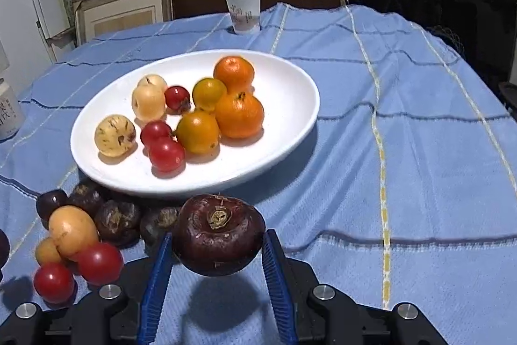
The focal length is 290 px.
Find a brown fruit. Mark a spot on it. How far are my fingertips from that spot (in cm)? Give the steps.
Where the fingertips would meet: pixel (220, 244), depth ≈ 12.9 cm
Brown fruit: pixel (219, 235), depth ≈ 12.1 cm
Ahead = object depth - fingertip depth = 12.1 - 12.9 = -0.8 cm
Right of the fingertips ≈ -0.1 cm
Down from the fingertips ≈ -0.7 cm
Straight-line distance = √(ahead² + right² + down²) = √((-0.8)² + (-0.1)² + (-0.7)²) = 1.1 cm
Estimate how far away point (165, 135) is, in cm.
25.8
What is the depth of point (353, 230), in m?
0.183
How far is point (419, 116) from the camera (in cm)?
26.3
